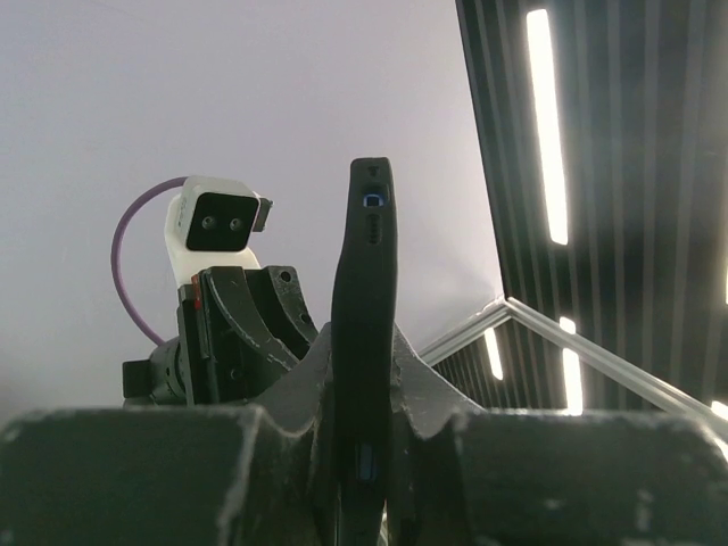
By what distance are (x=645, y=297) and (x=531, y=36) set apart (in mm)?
1337

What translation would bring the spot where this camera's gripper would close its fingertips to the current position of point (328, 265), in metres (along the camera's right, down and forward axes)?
(-0.074, -0.039, 0.695)

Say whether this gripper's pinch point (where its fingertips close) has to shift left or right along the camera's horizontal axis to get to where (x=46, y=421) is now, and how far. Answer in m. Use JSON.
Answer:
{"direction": "left", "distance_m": 0.023}

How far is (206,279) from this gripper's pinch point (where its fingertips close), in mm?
142

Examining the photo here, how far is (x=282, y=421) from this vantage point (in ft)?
0.225

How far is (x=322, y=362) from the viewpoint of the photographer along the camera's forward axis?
10.3 cm

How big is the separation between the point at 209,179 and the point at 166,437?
0.279 meters

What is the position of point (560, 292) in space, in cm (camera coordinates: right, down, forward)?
(116.5, 9.9, 268.4)

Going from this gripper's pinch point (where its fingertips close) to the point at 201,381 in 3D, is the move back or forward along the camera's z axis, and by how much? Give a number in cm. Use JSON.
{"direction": "forward", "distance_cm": 10.6}

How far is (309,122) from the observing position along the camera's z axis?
73.5cm

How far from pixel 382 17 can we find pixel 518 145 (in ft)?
6.277

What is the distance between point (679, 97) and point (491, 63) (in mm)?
1006

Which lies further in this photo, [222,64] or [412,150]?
[412,150]

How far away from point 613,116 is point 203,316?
206.1cm

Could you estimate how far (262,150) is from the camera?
71.7 centimetres

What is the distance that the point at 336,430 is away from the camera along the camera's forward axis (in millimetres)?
96

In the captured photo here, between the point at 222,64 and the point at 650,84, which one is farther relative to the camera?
the point at 650,84

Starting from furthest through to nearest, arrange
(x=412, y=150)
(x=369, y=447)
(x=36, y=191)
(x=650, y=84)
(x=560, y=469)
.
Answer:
(x=650, y=84)
(x=412, y=150)
(x=36, y=191)
(x=369, y=447)
(x=560, y=469)

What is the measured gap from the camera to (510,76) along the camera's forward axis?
2263mm

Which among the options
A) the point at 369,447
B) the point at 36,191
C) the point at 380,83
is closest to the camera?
the point at 369,447

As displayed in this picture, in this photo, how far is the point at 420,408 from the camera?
7.6 centimetres

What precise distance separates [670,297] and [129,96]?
2.219 meters

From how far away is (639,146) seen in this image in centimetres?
179.4

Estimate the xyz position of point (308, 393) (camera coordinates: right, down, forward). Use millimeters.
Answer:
(-11, 22, 86)

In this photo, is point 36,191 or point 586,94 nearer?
point 36,191

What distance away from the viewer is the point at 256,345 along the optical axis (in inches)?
9.20

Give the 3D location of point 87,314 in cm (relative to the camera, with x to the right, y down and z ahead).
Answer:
(-43.7, 5.9, 68.5)
